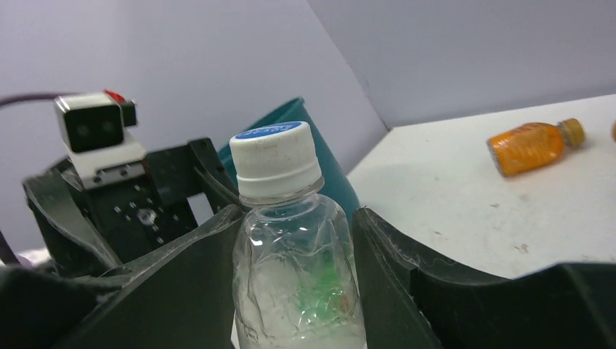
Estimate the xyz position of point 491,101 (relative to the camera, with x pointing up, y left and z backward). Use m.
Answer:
(0.158, -0.404, -0.680)

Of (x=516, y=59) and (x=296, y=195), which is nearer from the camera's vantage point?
(x=296, y=195)

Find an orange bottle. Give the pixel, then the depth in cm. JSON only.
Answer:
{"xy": [530, 147], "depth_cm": 46.1}

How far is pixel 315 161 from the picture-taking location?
114 millimetres

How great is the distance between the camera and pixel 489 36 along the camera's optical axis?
0.592 m

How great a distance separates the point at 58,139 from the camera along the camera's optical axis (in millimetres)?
605

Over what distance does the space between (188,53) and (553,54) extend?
72.5cm

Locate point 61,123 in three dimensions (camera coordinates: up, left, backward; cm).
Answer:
(3.9, 19.2, -24.5)

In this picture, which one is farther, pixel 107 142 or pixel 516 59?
pixel 516 59

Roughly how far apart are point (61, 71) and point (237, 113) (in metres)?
0.356

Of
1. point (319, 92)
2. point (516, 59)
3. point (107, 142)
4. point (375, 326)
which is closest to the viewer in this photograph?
point (375, 326)

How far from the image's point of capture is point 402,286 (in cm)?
7.8

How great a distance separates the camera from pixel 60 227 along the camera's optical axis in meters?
0.199

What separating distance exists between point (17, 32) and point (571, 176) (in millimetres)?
946

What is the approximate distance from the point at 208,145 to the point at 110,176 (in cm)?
8.3

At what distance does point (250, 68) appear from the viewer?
791 mm

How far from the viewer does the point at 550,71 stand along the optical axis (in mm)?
560

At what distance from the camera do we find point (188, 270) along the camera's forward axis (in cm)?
7.7
